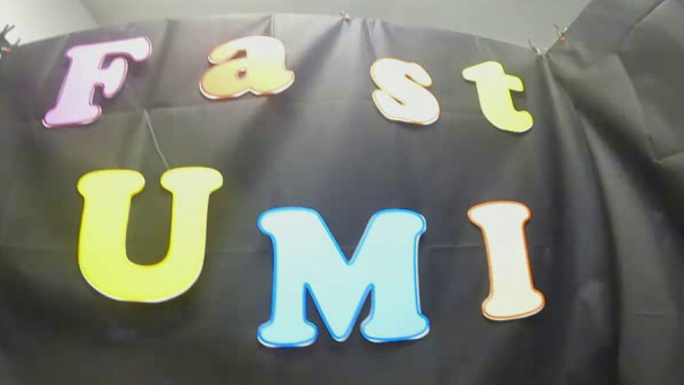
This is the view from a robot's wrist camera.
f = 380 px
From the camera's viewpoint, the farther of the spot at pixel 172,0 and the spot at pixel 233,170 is the spot at pixel 172,0.
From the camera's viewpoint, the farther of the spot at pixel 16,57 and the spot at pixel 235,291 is the spot at pixel 16,57.
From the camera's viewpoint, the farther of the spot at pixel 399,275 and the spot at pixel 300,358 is the spot at pixel 399,275.
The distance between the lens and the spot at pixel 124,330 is 57 centimetres.
